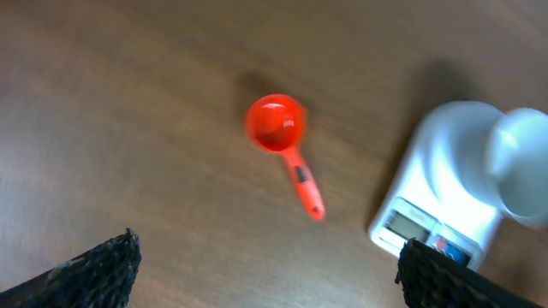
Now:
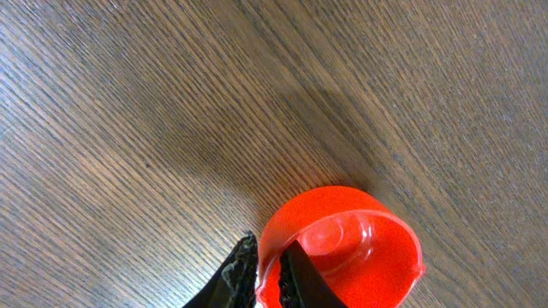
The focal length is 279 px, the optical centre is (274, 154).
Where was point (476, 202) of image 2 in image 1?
[333, 91]
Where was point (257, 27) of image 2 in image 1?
[218, 58]
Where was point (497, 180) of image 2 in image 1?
[337, 79]
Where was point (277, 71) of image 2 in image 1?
[231, 70]
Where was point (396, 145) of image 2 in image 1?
[286, 80]
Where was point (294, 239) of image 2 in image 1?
on the gripper
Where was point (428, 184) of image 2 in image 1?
[308, 90]
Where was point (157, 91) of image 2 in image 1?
[194, 91]
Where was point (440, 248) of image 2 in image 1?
[327, 115]
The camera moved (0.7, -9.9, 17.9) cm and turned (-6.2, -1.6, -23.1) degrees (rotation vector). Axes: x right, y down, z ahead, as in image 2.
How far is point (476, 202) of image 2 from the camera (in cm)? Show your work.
Match in image 1: (333, 91)
Lens distortion: small
Without the rotation = (333, 91) rotated by (6.2, 1.6, 23.1) degrees = (369, 90)
Disparity in y = 90 - 202 = -112 px
Pixels from centre = 90 - 154 = -64 px
Depth = (focal length · move down - pixels from centre · move ahead) / disparity = (279 · (-9.9) - (-64) · 17.9) / (-112) = (-2762.1 - (-1145.6)) / (-112) = -1616.5 / (-112) = 14.4 cm
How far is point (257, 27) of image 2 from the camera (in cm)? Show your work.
Match in image 1: (218, 58)
Lens distortion: small
Without the rotation = (218, 58) rotated by (6.2, 1.6, 23.1) degrees = (273, 10)
Disparity in y = 10 - 27 = -17 px
Pixels from centre = 10 - 154 = -144 px
Depth = (focal length · move down - pixels from centre · move ahead) / disparity = (279 · (-9.9) - (-144) · 17.9) / (-17) = (-2762.1 - (-2577.6)) / (-17) = -184.5 / (-17) = 10.9 cm
